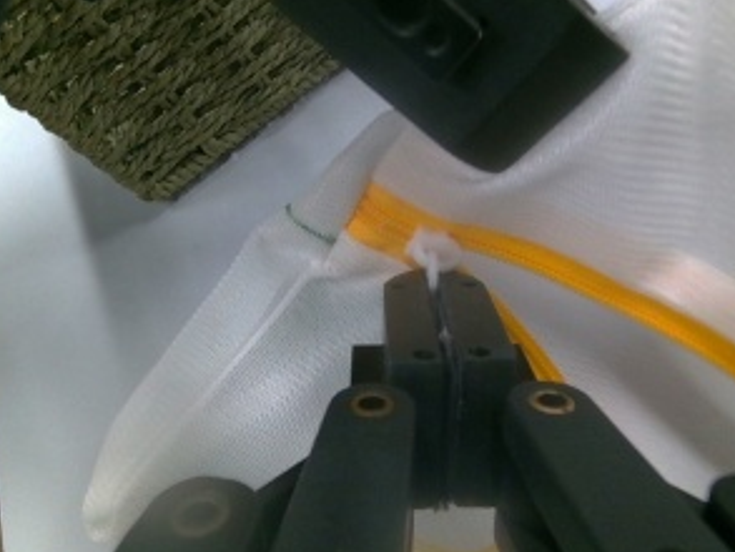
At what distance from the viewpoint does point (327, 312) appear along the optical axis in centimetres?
15.4

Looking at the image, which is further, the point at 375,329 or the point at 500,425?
the point at 375,329

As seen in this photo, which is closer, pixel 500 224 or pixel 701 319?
pixel 701 319

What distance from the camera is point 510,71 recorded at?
0.066 metres

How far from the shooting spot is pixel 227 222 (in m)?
0.192

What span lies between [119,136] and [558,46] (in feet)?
0.531

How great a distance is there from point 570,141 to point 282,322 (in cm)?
9.2

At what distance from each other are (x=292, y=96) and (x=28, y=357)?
5.42 inches

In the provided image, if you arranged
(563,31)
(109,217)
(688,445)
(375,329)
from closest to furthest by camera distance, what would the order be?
(563,31) < (688,445) < (375,329) < (109,217)

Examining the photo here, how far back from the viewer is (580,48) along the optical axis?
0.064 m

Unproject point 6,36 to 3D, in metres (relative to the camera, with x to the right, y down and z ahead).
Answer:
(-0.099, -0.066, 0.152)

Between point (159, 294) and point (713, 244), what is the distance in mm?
165

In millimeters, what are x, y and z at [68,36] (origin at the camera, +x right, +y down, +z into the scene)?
(-86, -69, 160)

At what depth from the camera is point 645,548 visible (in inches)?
1.85

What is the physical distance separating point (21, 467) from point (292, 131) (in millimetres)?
147

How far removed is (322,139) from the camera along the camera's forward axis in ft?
0.626

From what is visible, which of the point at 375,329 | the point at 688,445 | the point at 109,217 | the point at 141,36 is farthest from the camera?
the point at 109,217

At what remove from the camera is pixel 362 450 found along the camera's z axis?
6.1cm

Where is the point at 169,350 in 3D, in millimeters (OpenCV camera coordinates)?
(-61, 23, 170)

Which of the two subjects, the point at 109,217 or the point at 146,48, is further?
the point at 109,217

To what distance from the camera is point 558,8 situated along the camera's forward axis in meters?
0.061

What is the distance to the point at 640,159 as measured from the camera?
0.126 m

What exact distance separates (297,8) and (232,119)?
13.4 cm
